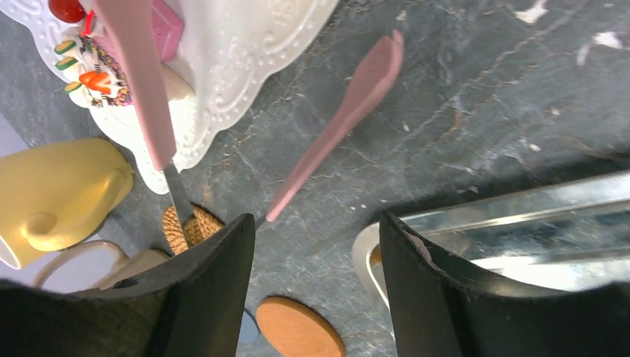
Which horizontal direction must the pink cake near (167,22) itself travel to be centred in the picture? Answer: right
in this photo, which way does the pink cake have to slide to end up at the orange coaster near (302,336): right or left? Answer: right
If the robot picked up the pink cake and carried it over to the orange coaster near (302,336), would it move up or down in the image? Answer: down
